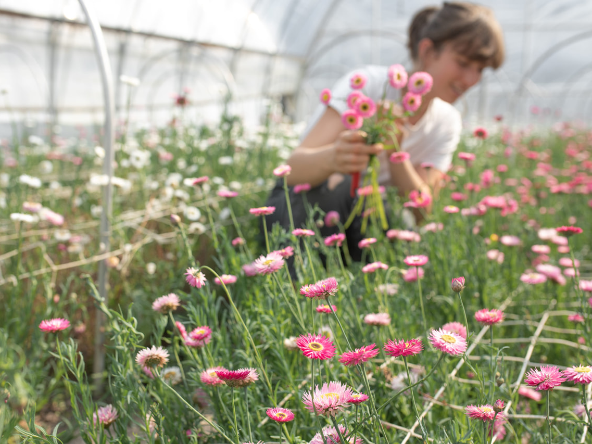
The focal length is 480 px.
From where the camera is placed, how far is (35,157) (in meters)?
3.18

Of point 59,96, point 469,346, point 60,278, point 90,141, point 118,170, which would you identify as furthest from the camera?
point 59,96

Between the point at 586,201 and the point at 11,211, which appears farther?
the point at 586,201

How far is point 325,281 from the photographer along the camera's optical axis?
634 mm

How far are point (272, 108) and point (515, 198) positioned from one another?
1553 mm

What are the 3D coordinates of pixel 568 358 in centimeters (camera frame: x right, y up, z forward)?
(75, -38, 130)

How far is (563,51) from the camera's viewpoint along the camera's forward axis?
1300 centimetres

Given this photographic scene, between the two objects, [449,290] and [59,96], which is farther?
[59,96]

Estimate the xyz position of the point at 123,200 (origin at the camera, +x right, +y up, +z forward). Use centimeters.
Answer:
(-91, 11, 254)

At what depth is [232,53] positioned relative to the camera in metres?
9.11

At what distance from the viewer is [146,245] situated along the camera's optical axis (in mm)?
1980

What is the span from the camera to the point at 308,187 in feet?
4.14

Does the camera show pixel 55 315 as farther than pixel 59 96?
No

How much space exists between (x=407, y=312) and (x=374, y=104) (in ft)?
1.64

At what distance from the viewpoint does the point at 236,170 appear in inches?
102

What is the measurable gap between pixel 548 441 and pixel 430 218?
113cm

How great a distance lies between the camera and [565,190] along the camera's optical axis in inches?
79.7

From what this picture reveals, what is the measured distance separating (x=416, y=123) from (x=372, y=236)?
679 mm

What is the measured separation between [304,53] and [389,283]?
38.0 ft

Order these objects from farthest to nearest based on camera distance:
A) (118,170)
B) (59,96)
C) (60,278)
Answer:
(59,96), (118,170), (60,278)

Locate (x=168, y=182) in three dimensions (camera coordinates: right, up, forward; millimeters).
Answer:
(-561, 174, 2126)

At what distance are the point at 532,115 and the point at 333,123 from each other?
13.4 meters

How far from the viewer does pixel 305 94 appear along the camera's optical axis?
10.7 metres
